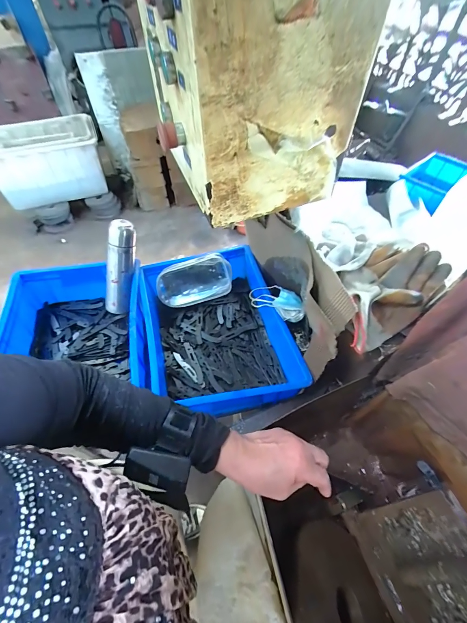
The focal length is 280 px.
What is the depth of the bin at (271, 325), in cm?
67.3
